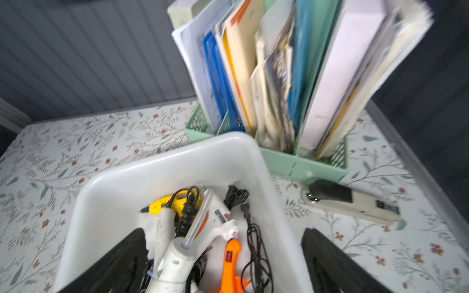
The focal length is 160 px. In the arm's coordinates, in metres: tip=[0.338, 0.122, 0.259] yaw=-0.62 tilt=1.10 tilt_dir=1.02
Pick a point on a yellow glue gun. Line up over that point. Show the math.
Yellow glue gun: at (154, 209)
Where the gripper would land: (247, 261)
Error right in the picture ≈ -0.188 m
Error up in the picture ≈ 0.082 m
Picture right, in the arm's axes = (cos(yaw), sin(yaw)) = (cos(-0.62), sin(-0.62)) = (0.814, -0.581)
Picture up, in the arm's axes = (-sin(yaw), cos(yaw)) = (0.581, 0.814)
Move = error right × picture right + error up × picture up = -0.188 × (0.814, -0.581) + 0.082 × (0.581, 0.814) = (-0.105, 0.176) m
Goal = tip + move = (0.338, 0.122) + (-0.105, 0.176) = (0.233, 0.298) m
Distance to move = √((-0.105)² + 0.176²) = 0.205 m
Already lined up (within 0.02 m)? 0.205 ≥ 0.02, so no
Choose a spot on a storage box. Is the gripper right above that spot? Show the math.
Storage box: at (222, 160)
Where the gripper would land: (247, 261)
Error right in the picture ≈ -0.037 m
Error up in the picture ≈ 0.152 m
Picture right, in the arm's axes = (cos(yaw), sin(yaw)) = (cos(-0.62), sin(-0.62)) = (0.814, -0.581)
Picture up, in the arm's axes = (-sin(yaw), cos(yaw)) = (0.581, 0.814)
Move = error right × picture right + error up × picture up = -0.037 × (0.814, -0.581) + 0.152 × (0.581, 0.814) = (0.058, 0.145) m
Goal = tip + move = (0.338, 0.122) + (0.058, 0.145) = (0.396, 0.267) m
Distance to move = √(0.058² + 0.145²) = 0.156 m
Lined up (within 0.02 m)? 0.156 ≥ 0.02, so no
